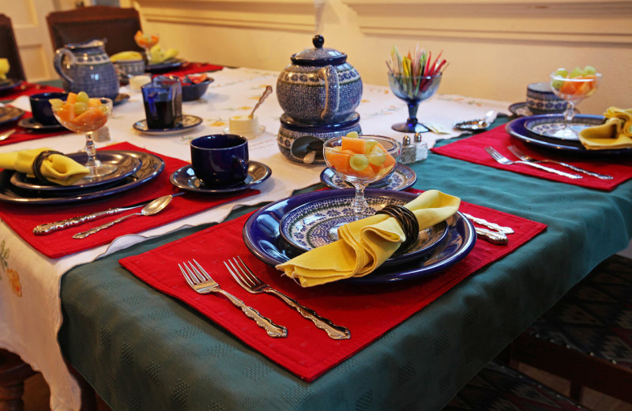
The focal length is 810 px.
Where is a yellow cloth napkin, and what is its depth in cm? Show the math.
Location: (366, 242)
Opposite edges: (294, 278), (457, 197)
Span in pixels = √((457 - 294)² + (278 - 197)²) = 182 px
True span ≈ 20.4 cm
Distance from the camera = focal length · true span / span in pixels = 810 · 20.4 / 182 = 90.8 cm
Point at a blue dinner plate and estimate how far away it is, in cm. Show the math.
Location: (423, 266)
Opposite edges: (244, 227), (470, 249)
Span in pixels = √((470 - 244)² + (249 - 227)²) = 227 px
True span ≈ 27.6 cm
Distance from the camera = focal length · true span / span in pixels = 810 · 27.6 / 227 = 98.5 cm
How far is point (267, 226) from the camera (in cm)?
103.4
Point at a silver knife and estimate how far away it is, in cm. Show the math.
Location: (88, 218)
Opposite edges: (33, 232), (183, 193)
Span in pixels = √((183 - 33)² + (232 - 193)²) = 155 px
True span ≈ 21.1 cm
Distance from the camera = focal length · true span / span in pixels = 810 · 21.1 / 155 = 110.3 cm
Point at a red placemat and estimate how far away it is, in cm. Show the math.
Location: (325, 298)
Opposite edges: (132, 273), (543, 228)
Span in pixels = √((543 - 132)² + (273 - 228)²) = 413 px
True span ≈ 46.5 cm
Distance from the camera = focal length · true span / span in pixels = 810 · 46.5 / 413 = 91.2 cm
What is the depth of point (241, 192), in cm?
124.9
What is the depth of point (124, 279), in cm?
98.6
